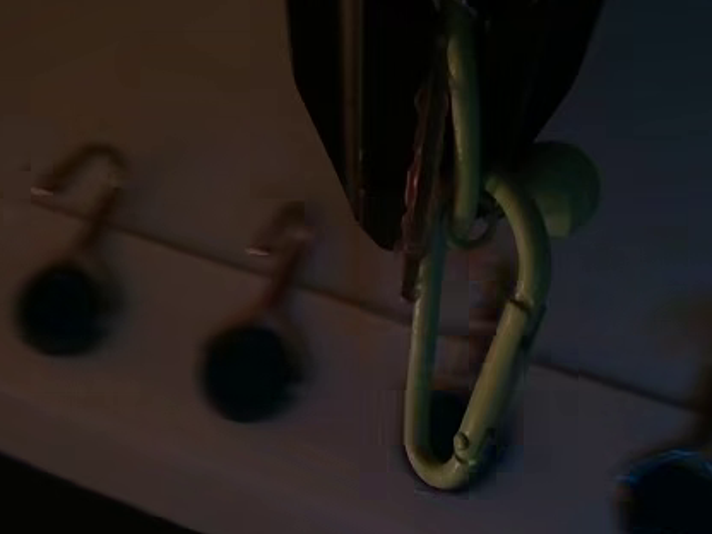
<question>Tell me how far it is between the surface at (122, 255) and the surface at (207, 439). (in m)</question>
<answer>0.047 meters</answer>
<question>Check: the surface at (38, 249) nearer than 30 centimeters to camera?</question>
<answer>Yes</answer>
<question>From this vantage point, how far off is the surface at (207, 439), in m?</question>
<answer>0.153 meters</answer>
